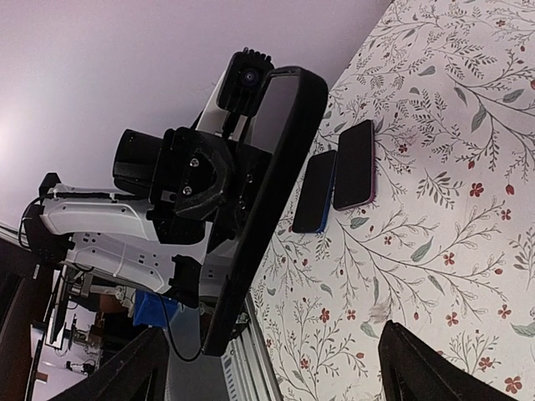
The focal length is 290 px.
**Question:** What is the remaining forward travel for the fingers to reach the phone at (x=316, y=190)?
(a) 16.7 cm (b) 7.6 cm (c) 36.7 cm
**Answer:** (c) 36.7 cm

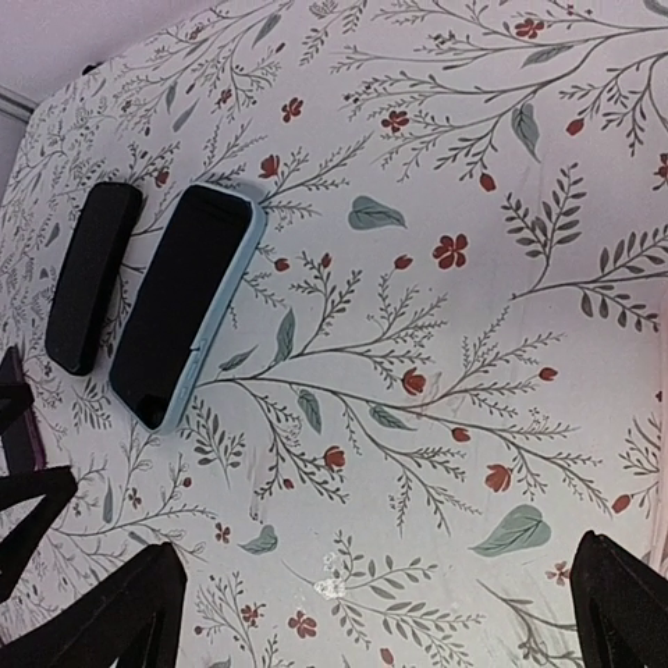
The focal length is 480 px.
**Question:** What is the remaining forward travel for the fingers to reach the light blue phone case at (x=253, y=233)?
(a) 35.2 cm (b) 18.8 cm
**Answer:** (b) 18.8 cm

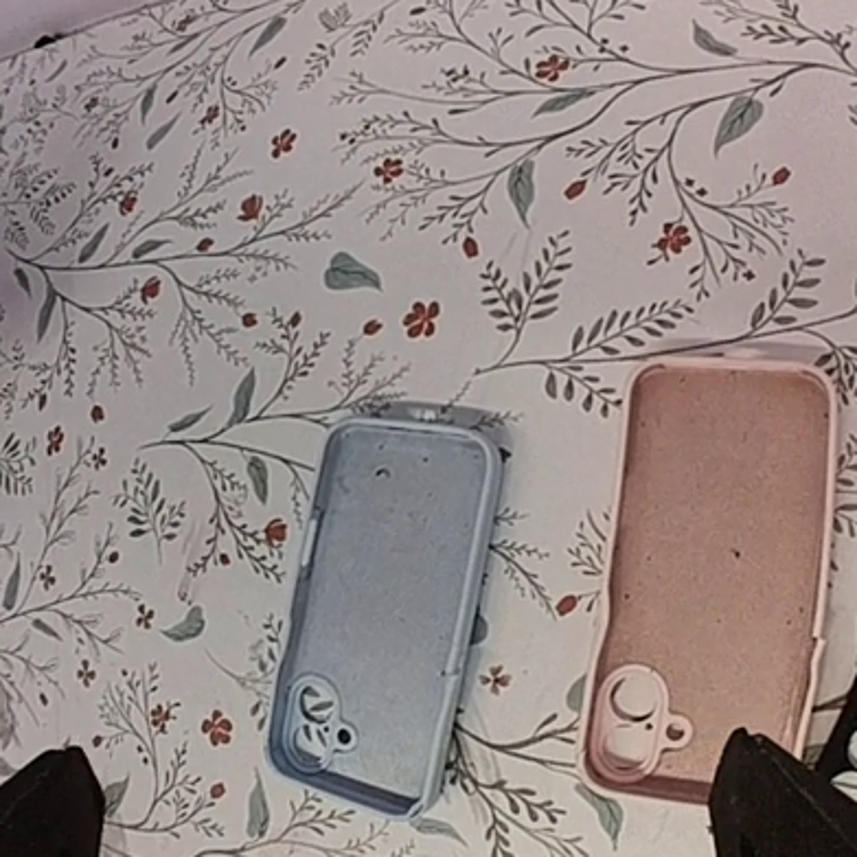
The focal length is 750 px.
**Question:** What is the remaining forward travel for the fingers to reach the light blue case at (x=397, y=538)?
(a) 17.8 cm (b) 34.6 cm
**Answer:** (a) 17.8 cm

